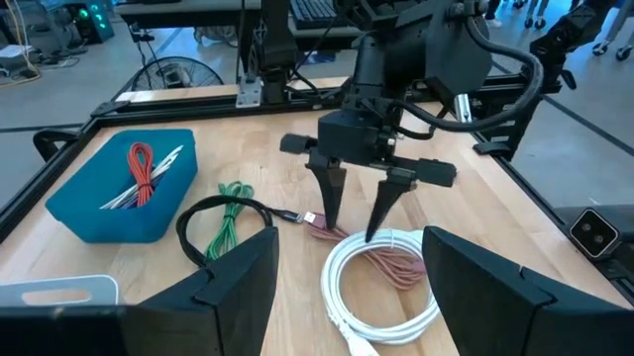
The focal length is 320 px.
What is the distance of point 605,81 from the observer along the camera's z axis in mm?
2664

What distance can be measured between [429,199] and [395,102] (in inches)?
8.27

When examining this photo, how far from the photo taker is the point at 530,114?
29.01 inches

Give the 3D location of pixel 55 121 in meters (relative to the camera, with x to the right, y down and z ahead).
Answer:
(-2.094, -0.480, 2.521)

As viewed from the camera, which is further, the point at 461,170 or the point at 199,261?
the point at 461,170

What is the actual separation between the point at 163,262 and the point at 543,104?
2820 millimetres

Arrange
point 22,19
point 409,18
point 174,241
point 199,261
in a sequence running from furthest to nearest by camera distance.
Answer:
point 22,19
point 174,241
point 199,261
point 409,18

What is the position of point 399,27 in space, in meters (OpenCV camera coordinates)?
(0.065, -0.126, 0.260)

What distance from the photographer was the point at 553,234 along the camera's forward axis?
397 mm

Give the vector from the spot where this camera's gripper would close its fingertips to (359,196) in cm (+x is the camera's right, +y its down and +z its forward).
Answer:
(4.7, 0.2, 35.5)

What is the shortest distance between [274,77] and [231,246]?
0.39m

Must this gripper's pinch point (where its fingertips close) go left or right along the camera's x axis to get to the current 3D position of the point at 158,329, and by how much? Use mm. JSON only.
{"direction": "left", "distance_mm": 32}

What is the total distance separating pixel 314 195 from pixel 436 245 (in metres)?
0.37

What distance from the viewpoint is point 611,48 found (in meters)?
3.21

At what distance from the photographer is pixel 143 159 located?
1.610ft

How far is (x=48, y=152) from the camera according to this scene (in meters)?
0.58

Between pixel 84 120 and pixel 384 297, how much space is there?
296.5 centimetres

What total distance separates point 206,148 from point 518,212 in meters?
0.50

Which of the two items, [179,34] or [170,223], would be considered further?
[179,34]

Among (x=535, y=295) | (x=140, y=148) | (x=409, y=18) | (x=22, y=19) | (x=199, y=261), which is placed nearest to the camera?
(x=535, y=295)

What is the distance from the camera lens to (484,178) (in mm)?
487

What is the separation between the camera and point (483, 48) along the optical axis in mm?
240

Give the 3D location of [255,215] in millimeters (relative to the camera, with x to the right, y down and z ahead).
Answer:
(-88, 46, 438)

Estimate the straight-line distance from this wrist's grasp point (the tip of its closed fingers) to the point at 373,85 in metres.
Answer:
0.22

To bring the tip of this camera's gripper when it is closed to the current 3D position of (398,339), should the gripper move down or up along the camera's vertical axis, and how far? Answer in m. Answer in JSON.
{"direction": "down", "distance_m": 0.127}

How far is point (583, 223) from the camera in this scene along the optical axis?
14.34 inches

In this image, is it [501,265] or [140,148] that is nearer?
[501,265]
